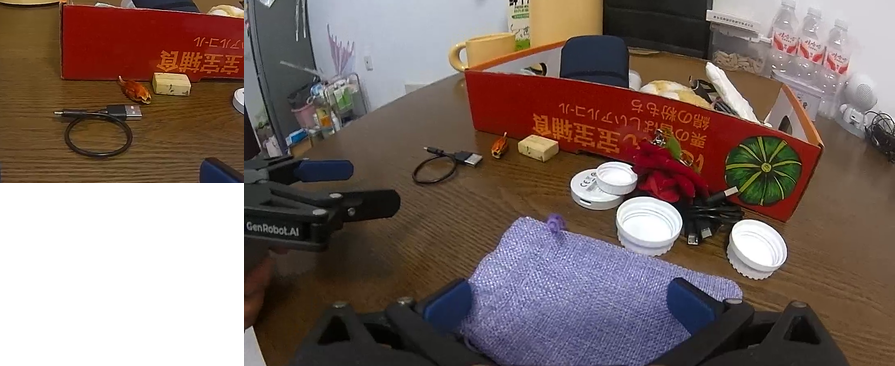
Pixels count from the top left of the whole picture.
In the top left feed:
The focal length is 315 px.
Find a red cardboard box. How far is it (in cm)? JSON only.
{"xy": [186, 50], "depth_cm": 27.3}
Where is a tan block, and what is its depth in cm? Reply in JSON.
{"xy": [170, 82], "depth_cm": 26.7}
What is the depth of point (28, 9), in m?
0.48
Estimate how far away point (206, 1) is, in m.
0.48
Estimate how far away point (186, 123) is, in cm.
23.6
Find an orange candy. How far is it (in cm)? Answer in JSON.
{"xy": [136, 90], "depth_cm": 25.5}
